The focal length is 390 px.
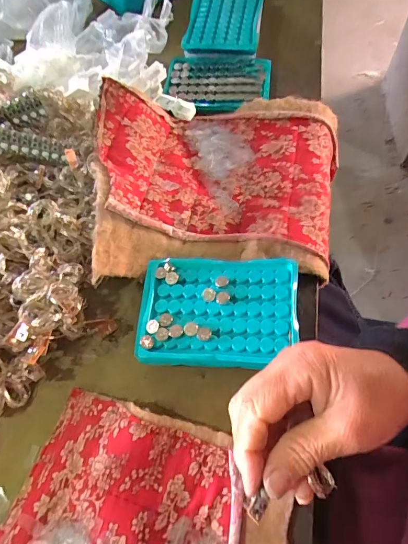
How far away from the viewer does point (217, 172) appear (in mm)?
432

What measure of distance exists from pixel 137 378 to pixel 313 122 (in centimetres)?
34.0

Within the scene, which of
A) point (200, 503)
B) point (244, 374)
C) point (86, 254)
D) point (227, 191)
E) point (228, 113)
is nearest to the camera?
point (200, 503)

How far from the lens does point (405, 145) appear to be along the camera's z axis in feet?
3.893

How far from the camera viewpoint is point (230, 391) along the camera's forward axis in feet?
1.071

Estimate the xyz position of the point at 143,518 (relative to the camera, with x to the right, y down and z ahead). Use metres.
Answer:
(-0.044, 0.176, 0.273)

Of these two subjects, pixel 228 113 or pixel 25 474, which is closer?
pixel 25 474

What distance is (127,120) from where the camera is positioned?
433mm

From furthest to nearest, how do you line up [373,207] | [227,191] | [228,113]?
1. [373,207]
2. [228,113]
3. [227,191]

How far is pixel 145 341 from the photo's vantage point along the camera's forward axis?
12.61 inches

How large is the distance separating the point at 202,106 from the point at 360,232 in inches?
33.33

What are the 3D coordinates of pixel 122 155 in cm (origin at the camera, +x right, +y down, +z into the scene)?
(-8.5, -12.2, 41.9)

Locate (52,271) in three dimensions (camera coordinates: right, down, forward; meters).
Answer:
(-0.133, 0.000, 0.349)

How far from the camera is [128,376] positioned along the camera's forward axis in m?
0.342

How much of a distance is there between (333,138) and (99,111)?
0.876 feet

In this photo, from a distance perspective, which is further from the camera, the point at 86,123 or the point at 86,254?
the point at 86,123

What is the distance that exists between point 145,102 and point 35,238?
197 mm

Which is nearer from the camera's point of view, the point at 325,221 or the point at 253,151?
the point at 325,221

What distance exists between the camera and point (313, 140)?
17.48 inches

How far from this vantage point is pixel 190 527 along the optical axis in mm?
275

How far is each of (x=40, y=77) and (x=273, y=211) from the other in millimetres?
310

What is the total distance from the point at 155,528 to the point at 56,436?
108mm

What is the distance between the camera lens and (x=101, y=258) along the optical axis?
1.158ft
